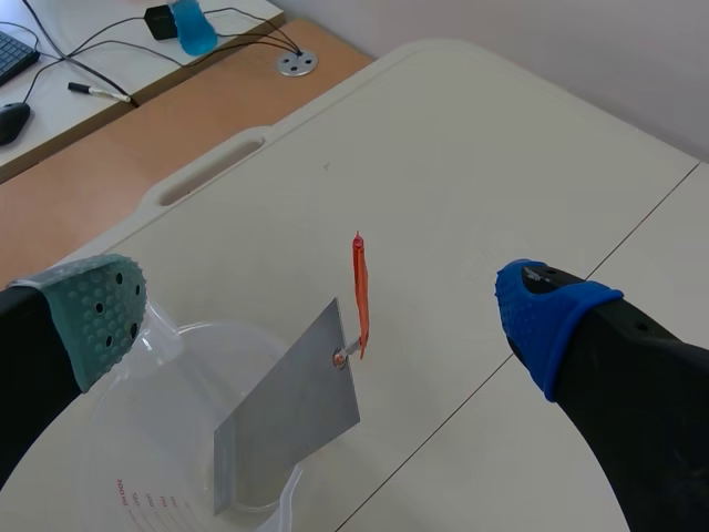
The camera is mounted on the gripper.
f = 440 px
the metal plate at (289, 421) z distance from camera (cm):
16.6
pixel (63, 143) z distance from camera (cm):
72.6
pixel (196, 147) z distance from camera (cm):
69.1
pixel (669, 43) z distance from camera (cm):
41.5
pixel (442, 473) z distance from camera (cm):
23.4
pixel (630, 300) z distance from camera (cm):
27.4
